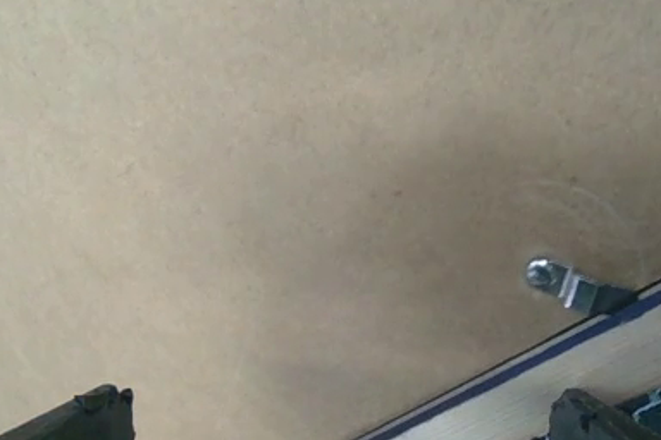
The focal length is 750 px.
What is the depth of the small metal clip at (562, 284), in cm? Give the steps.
Physical size ≈ 2.1 cm
Opposite edges: (525, 270), (619, 307)
Apparent size = √((619 − 525)² + (307 − 270)²) = 101 px
Depth = focal length × physical size / apparent size = 750 × 2.1 / 101 = 15.6 cm
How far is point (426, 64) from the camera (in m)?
0.14
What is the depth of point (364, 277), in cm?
17.7
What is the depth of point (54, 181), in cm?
20.5
